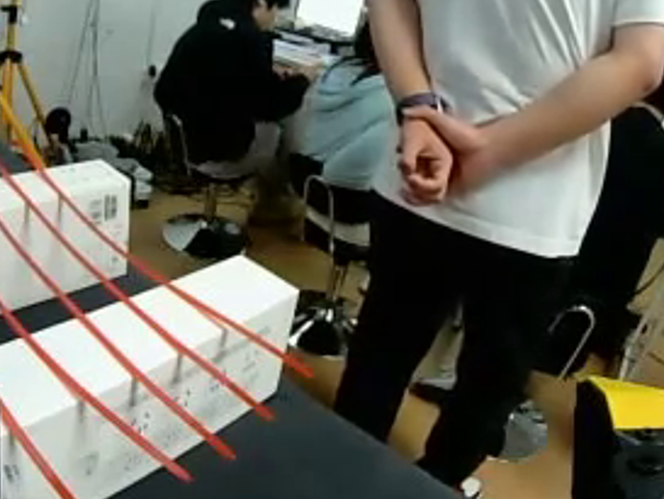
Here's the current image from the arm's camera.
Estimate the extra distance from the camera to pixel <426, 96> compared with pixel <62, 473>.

Pixel <426, 96> is farther by 0.45 m.

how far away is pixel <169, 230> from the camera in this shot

Maybe 2.11 m.

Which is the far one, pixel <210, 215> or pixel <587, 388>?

The more distant is pixel <210, 215>.

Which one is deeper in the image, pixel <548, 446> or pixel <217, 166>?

Pixel <217, 166> is more distant.

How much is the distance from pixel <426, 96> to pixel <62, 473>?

Just about 0.64 m.

